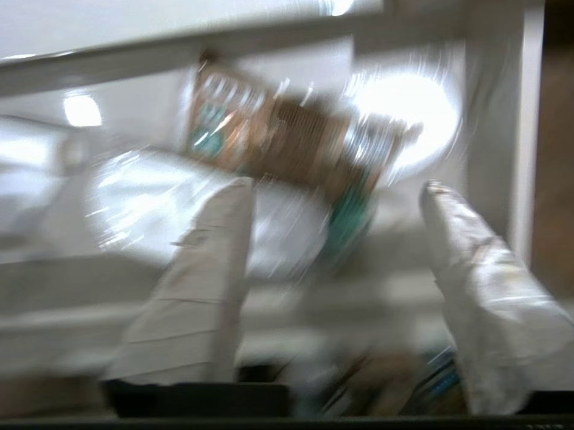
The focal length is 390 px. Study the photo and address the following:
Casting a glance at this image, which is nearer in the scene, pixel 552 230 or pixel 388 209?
pixel 388 209

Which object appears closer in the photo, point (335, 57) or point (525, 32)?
point (525, 32)

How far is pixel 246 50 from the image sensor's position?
46.9cm

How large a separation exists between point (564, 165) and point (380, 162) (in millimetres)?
692

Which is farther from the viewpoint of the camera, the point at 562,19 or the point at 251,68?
the point at 562,19

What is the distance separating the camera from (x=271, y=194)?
427 mm

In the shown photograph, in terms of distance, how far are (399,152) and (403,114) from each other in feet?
0.14

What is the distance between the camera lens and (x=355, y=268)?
457 millimetres

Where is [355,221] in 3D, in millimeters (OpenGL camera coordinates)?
(78, -8, -440)

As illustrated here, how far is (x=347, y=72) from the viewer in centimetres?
46.7

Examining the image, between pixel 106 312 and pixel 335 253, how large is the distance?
274mm

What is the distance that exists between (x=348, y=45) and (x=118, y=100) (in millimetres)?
289

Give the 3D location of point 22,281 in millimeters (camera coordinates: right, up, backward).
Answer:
(-372, -94, -572)

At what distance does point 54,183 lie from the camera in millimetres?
540

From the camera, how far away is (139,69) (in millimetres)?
487

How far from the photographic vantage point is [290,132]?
424 millimetres

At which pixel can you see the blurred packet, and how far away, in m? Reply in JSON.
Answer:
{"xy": [286, 137], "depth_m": 0.427}

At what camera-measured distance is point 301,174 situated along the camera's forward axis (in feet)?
1.43
